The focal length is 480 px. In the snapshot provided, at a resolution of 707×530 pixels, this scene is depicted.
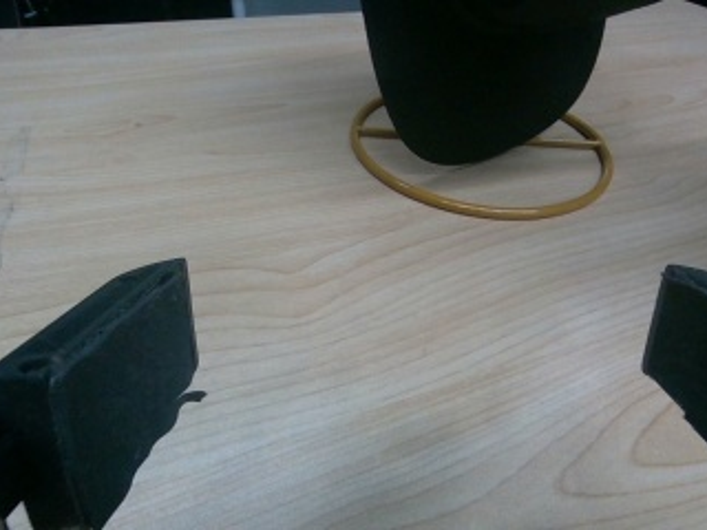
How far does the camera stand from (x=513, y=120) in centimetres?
24.7

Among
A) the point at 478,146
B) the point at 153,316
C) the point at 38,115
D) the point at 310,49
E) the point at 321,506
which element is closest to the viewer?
the point at 153,316

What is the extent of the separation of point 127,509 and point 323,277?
0.107 metres

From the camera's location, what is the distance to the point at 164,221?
0.232 m

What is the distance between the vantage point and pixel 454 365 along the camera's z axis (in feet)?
0.569

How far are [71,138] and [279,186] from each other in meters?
0.134

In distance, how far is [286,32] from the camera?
43.9cm

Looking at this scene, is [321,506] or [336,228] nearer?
[321,506]

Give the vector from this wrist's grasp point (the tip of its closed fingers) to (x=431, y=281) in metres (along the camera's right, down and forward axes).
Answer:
(0.019, 0.000, 0.093)

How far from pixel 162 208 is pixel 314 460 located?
0.497 feet

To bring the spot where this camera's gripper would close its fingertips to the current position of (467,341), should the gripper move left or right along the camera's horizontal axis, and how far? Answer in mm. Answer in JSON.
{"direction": "right", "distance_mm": 29}

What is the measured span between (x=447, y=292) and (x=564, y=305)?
4.9cm

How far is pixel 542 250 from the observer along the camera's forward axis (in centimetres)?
22.2

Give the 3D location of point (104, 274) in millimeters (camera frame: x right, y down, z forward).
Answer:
(-104, 4, 205)

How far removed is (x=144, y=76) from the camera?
0.356 meters

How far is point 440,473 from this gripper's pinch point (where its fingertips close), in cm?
6.5

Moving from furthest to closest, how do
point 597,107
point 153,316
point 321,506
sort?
1. point 597,107
2. point 321,506
3. point 153,316

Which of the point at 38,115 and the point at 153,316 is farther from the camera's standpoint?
the point at 38,115

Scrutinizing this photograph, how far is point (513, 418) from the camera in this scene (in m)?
0.158

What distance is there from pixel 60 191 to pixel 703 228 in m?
0.330

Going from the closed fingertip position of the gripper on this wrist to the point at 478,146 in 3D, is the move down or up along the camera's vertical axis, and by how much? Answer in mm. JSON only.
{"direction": "up", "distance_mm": 71}

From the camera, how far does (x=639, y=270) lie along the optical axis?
8.42 inches

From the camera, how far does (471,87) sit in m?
0.229

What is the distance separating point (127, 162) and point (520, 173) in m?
0.220

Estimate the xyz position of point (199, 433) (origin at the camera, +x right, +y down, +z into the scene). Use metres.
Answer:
(-0.048, 0.053, 0.153)

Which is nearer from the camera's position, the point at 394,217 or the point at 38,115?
the point at 394,217

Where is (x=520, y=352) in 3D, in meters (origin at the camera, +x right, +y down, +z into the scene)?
(0.063, 0.033, 0.178)
